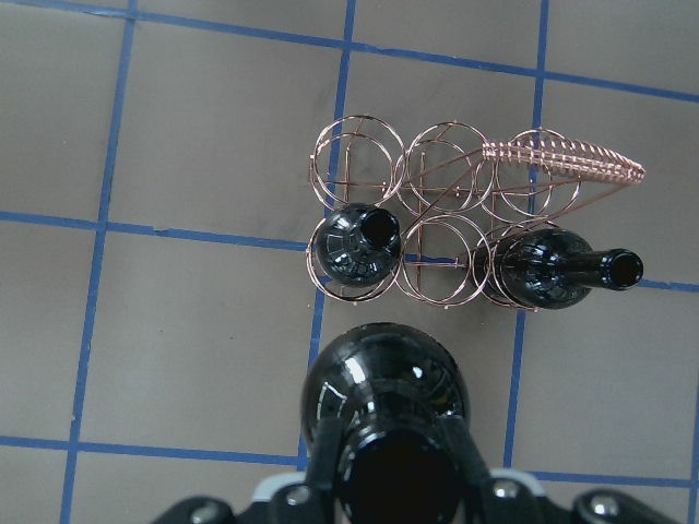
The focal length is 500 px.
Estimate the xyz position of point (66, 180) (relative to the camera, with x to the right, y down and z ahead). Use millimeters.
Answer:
(-315, -85, 548)

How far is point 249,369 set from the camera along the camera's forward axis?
22.17 inches

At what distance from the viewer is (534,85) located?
2.006 feet

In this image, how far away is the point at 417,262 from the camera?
0.587 meters

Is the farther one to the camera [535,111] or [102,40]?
[535,111]

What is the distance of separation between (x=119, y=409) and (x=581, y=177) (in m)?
0.511

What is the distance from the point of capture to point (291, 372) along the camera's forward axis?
56.8 cm

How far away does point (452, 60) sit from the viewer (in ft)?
1.971

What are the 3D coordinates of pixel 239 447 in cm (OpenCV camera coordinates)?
(-12.9, 20.9, 55.9)

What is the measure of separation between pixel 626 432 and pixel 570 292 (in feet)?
0.999

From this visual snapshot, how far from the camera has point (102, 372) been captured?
54.6 centimetres

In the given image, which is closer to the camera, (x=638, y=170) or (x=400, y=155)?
(x=638, y=170)

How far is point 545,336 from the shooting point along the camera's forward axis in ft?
1.976

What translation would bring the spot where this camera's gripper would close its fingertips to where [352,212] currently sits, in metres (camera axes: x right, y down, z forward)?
(-0.014, -0.098, 0.255)

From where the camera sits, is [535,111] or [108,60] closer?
[108,60]

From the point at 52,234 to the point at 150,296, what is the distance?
0.123m

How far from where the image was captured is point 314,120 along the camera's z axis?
0.580m

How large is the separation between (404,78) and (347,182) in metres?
0.143

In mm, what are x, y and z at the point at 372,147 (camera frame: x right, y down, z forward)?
(20, -129, 587)

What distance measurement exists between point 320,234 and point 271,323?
7.19 inches

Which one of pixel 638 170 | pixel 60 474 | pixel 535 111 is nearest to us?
pixel 638 170

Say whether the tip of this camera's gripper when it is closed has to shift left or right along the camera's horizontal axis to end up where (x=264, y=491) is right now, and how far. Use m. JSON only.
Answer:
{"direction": "left", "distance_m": 0.031}

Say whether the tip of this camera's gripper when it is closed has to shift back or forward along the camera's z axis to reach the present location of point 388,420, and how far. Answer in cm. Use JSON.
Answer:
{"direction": "back", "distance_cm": 3.1}

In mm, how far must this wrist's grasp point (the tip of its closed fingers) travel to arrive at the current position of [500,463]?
494

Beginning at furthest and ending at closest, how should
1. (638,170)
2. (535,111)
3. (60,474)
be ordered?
(535,111) → (60,474) → (638,170)

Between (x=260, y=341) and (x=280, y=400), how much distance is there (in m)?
0.070

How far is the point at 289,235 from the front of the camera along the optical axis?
573mm
